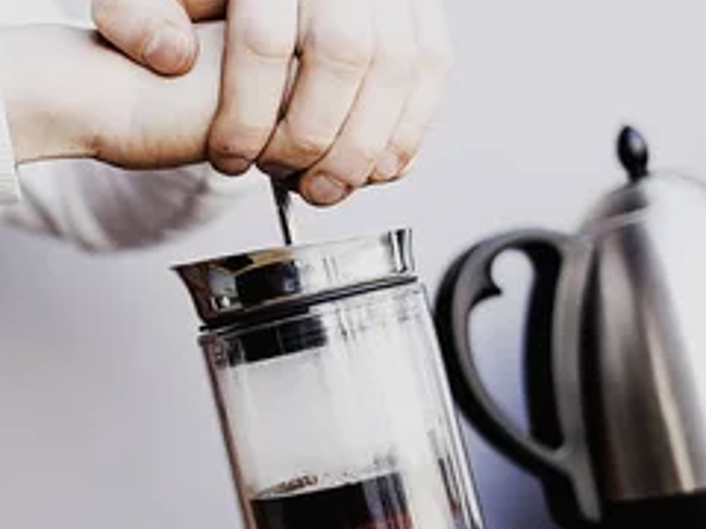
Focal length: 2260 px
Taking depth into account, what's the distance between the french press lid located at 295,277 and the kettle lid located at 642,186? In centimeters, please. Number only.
29.9

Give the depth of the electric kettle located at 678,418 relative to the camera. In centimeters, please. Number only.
108.3

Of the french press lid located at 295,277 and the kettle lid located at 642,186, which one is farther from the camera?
kettle lid

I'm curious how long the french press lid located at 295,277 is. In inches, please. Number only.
3.5

